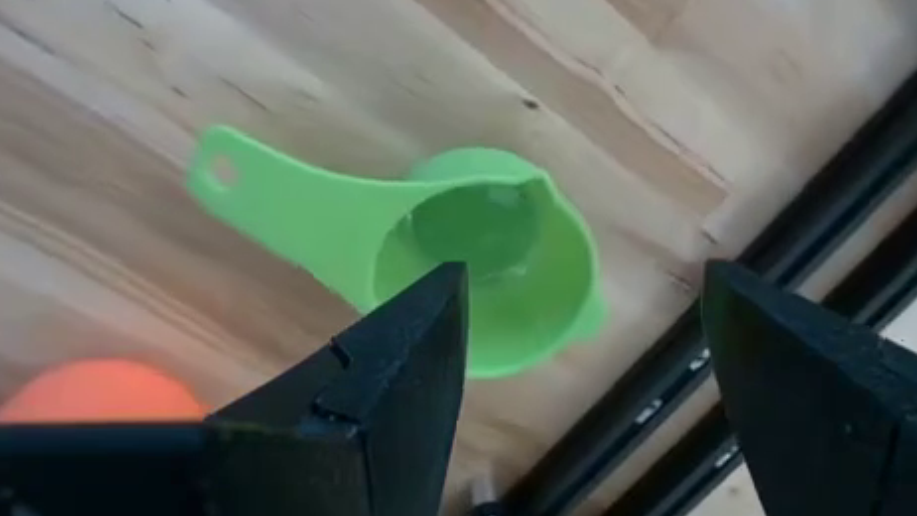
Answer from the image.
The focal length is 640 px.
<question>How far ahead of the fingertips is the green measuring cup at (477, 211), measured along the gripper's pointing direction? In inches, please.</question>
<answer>5.7 inches.</answer>
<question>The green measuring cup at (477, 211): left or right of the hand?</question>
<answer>Left.</answer>
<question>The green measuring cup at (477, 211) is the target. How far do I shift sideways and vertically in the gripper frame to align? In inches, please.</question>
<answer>Left by 1.3 inches, down by 2.0 inches.</answer>
